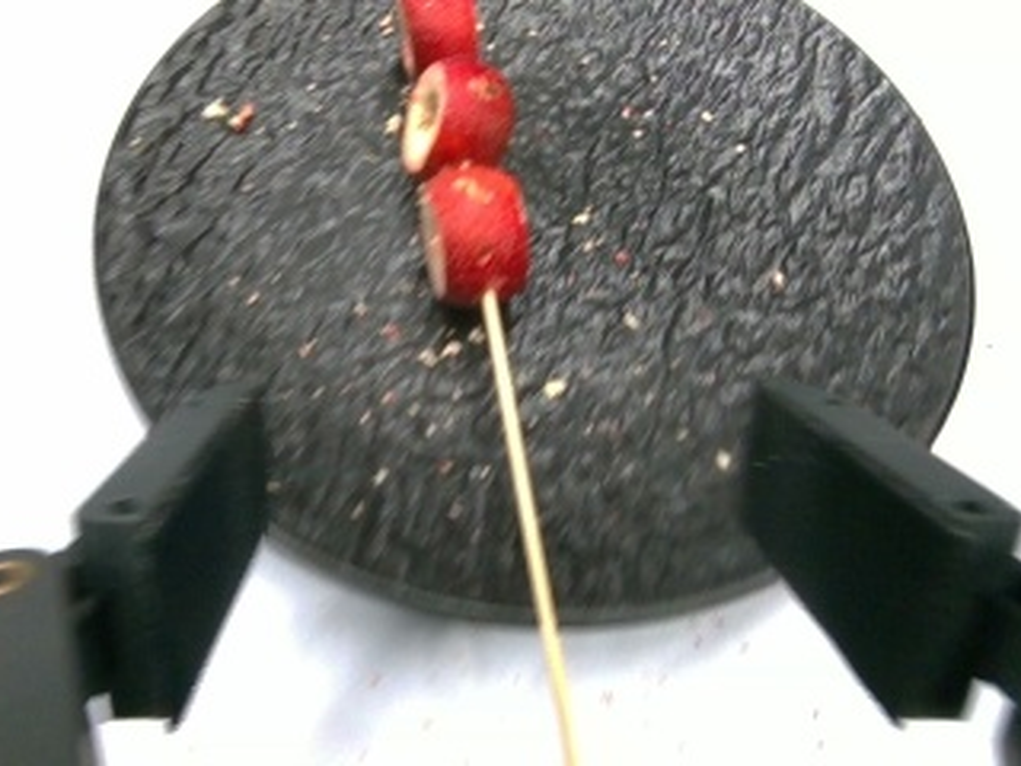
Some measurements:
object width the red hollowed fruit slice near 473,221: 2.4 centimetres
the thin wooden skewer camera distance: 12.8 centimetres
